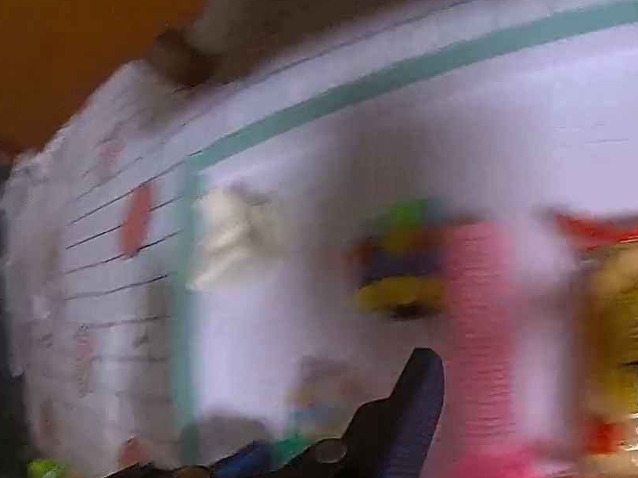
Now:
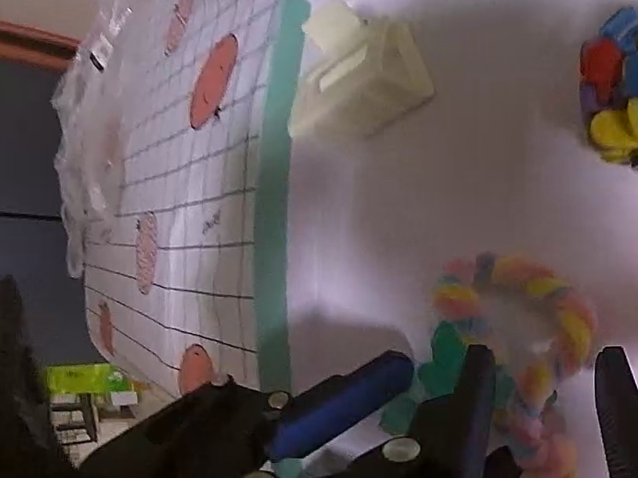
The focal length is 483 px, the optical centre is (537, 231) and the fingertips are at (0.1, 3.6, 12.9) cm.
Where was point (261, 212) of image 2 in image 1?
[176, 335]
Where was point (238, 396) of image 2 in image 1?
[160, 472]
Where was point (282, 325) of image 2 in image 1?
[192, 422]
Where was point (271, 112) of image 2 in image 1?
[180, 259]
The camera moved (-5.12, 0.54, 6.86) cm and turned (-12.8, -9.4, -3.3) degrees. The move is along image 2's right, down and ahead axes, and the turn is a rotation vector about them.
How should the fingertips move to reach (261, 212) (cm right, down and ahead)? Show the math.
In image 1: (176, 335)
Lens distortion: too large to triangulate
Estimated depth ≈ 17.5 cm
Right of the camera ≈ -11.3 cm
Down from the camera ≈ -0.8 cm
From the fingertips = (right, down, depth) - fingertips = (-11.3, -0.8, 17.5) - (0.1, 3.6, 12.9) = (-11.4, -4.4, 4.6) cm
Between the fingers? no
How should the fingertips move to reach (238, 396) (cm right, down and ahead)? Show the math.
In image 1: (160, 472)
Lens distortion: too large to triangulate
Estimated depth ≈ 13.6 cm
Right of the camera ≈ -10.3 cm
Down from the camera ≈ 5.7 cm
From the fingertips = (right, down, depth) - fingertips = (-10.3, 5.7, 13.6) - (0.1, 3.6, 12.9) = (-10.4, 2.1, 0.7) cm
Between the fingers? no
